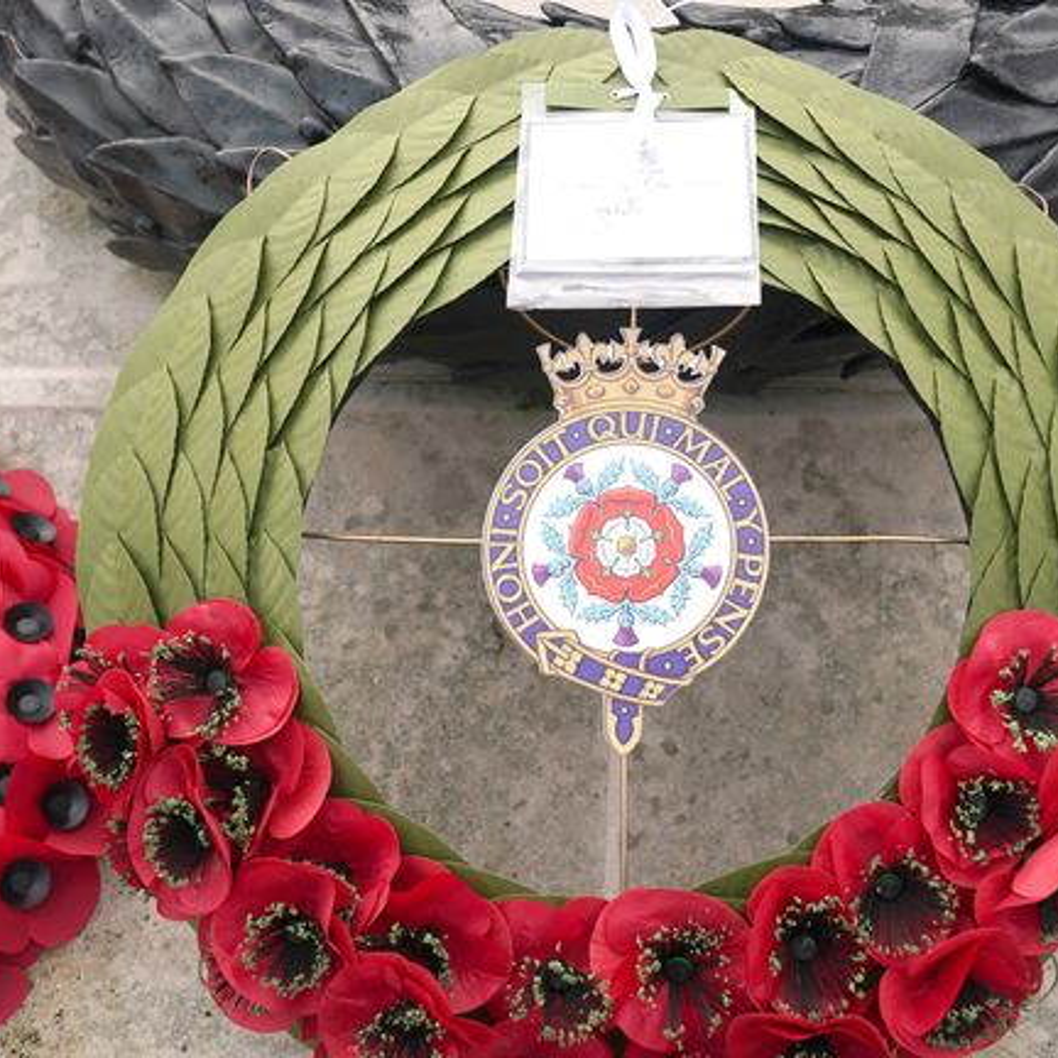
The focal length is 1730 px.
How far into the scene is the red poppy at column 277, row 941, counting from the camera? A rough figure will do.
It's about 666 mm away.
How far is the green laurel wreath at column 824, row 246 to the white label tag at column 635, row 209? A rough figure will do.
I'd say 86 mm.
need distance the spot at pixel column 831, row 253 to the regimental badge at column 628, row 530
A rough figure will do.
About 154 mm.
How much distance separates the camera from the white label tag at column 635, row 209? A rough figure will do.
I'd say 772 mm.
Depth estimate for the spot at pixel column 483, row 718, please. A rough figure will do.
Roughly 932 mm from the viewpoint.
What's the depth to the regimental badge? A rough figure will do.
I'd say 749 mm.
